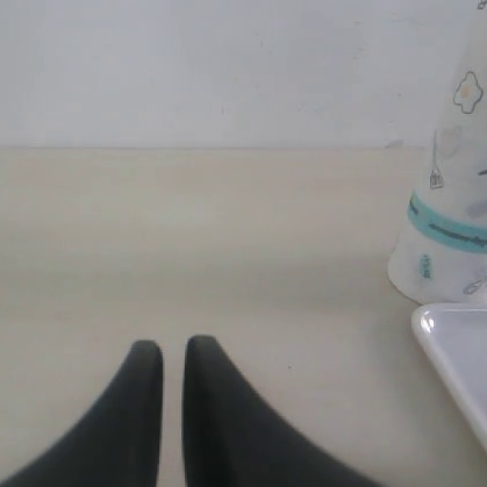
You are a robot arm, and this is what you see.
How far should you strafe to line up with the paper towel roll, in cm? right by 19.8
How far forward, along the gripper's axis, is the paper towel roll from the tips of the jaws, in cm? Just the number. 26.7
